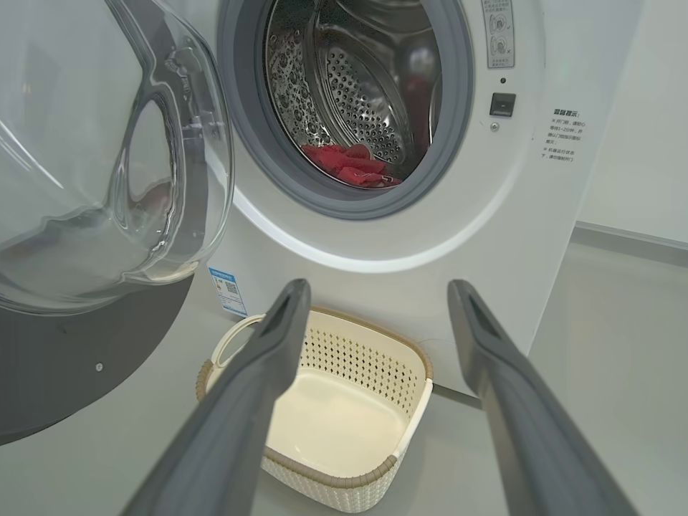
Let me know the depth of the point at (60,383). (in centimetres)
Seen from the camera, the point at (60,383) lies at a depth of 29.2 cm.
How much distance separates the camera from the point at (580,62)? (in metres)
The distance from the camera to the point at (580,62) is 0.304 m.
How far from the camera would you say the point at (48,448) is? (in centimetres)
Relative to the camera, the point at (48,448) sits at a depth of 56.3 cm.
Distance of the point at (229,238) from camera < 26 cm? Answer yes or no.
No
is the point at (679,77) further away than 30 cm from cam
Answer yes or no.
Yes
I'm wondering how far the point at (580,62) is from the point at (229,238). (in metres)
The point at (229,238) and the point at (580,62) are 0.545 m apart.
